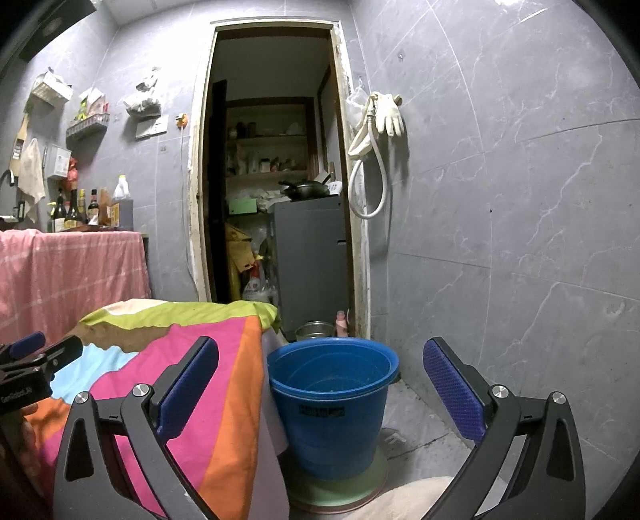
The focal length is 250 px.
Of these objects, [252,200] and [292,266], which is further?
[252,200]

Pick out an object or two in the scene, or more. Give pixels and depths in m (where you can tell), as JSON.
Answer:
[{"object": "open doorway", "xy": [276, 180]}, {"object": "metal bowl", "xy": [314, 331]}, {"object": "blue bucket", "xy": [332, 404], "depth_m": 0.339}]

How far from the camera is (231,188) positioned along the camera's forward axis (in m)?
2.080

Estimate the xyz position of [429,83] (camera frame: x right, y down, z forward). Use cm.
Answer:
(36.7, -60.0, 57.9)

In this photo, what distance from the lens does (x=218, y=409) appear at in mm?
229

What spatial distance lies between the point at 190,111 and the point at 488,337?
1.398 m

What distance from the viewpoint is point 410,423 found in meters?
0.714

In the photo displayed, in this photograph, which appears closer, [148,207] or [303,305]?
[148,207]

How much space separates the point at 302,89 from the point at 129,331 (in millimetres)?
2470

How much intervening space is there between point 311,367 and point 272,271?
116.7cm

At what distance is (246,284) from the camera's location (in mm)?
1924

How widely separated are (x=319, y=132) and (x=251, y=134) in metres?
0.660

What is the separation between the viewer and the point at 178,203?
35.24 inches

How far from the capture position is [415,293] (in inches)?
34.48

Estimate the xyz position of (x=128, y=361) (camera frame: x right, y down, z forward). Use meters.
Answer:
(-0.289, 0.145, 0.273)

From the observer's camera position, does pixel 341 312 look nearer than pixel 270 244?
Yes

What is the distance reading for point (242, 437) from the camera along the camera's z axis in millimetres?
217

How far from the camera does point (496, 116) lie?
383 millimetres
